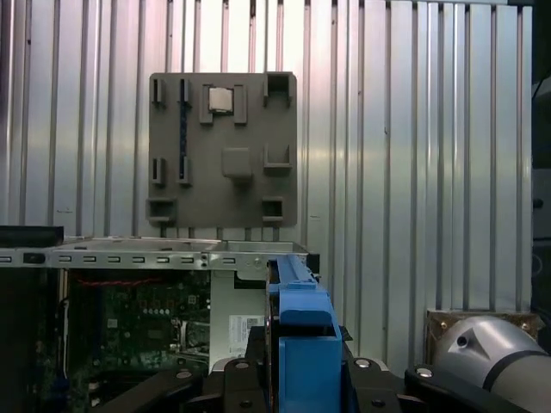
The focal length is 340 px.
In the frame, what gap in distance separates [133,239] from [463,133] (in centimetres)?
48.7

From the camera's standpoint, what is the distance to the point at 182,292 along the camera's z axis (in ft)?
1.513

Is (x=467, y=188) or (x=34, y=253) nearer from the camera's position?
(x=34, y=253)

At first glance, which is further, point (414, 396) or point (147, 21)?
point (147, 21)

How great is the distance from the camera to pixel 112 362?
457 mm

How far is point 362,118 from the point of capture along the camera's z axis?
49.6 cm

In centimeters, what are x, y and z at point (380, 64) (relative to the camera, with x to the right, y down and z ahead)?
(15.7, -21.7, 49.7)

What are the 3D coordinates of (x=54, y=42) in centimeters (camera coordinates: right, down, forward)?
(-31.6, -24.4, 48.5)

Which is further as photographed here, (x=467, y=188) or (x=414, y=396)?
(x=467, y=188)

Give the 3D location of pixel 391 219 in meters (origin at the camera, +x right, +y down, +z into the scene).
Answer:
(0.169, 0.012, 0.492)

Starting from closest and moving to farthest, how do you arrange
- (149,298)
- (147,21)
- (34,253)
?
(34,253), (149,298), (147,21)

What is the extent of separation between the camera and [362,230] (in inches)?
19.31

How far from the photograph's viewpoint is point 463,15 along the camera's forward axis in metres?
0.503

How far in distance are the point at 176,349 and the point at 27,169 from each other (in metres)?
0.329

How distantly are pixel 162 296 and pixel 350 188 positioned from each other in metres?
0.303

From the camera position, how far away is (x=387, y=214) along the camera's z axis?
19.46 inches

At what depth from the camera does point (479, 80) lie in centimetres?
50.2

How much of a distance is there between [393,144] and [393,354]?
1.002 ft

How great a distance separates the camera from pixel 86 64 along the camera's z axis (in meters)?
0.484

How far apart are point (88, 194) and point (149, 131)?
0.410ft

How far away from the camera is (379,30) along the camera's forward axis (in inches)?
19.63

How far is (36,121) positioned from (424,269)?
596mm

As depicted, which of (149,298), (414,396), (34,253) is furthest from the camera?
(149,298)
